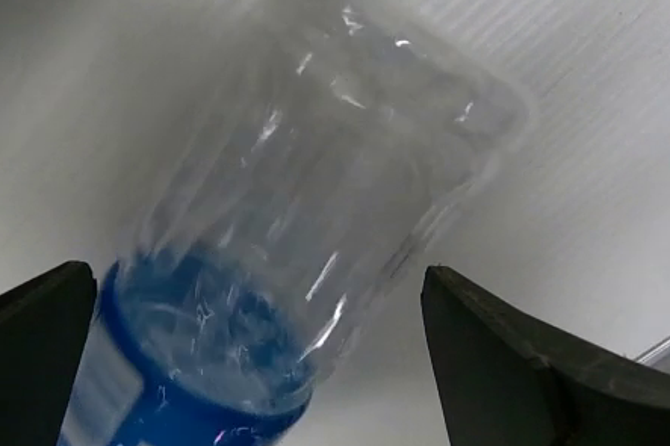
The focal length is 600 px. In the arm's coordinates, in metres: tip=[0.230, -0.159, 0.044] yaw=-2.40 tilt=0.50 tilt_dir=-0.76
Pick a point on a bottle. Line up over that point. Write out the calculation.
Bottle: at (345, 136)
Spot straight below the gripper: (263, 227)
Offset right in the image ≈ 0.023 m
Offset up in the image ≈ 0.028 m
Image right, in the arm's axes = (cos(yaw), sin(yaw)) = (cos(-2.40), sin(-2.40)) = (-0.737, -0.675)
Image up, in the arm's axes = (-sin(yaw), cos(yaw)) = (0.675, -0.737)
Move = offset right · image right + offset up · image up = 0.023 · (-0.737, -0.675) + 0.028 · (0.675, -0.737) = (0.002, -0.036) m
Goal = tip + move = (0.230, -0.159) + (0.002, -0.036) = (0.232, -0.195) m
Distance to move = √(0.002² + (-0.036)²) = 0.036 m
Lined up already (within 0.02 m)? 0.036 ≥ 0.02, so no
